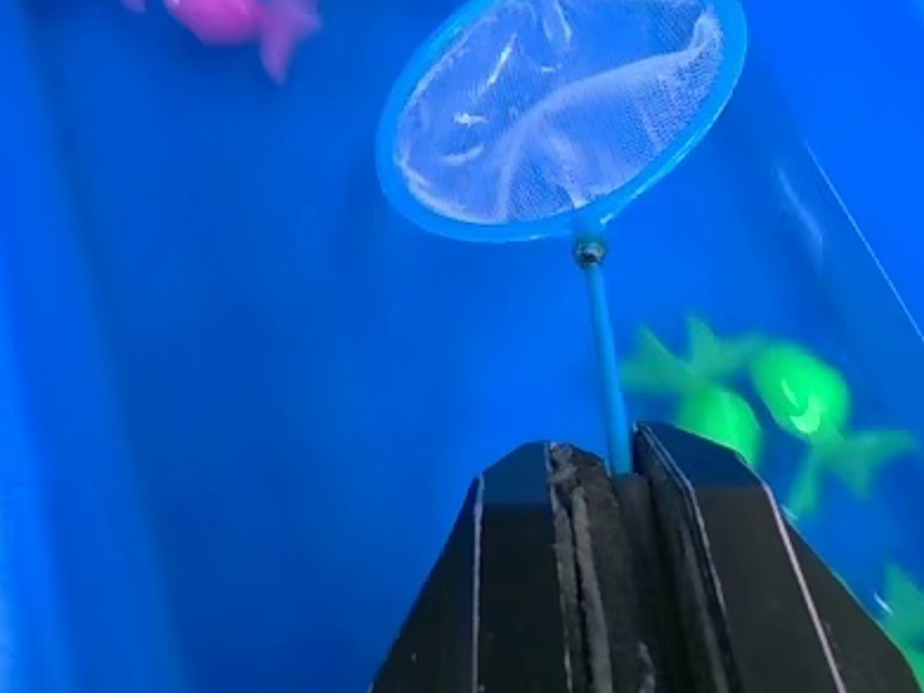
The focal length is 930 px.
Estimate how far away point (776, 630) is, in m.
0.06
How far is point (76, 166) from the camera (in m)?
0.19
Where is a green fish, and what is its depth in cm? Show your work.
Pixel: (809, 398)
Edges: (817, 357), (856, 494)
Apparent span = sqrt((856 - 817)^2 + (494 - 357)^2) = 142 px
True span ≈ 2.9 cm
Distance = focal length * true span / apparent span = 930 * 2.9 / 142 = 19.0 cm
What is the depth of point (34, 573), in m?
0.11
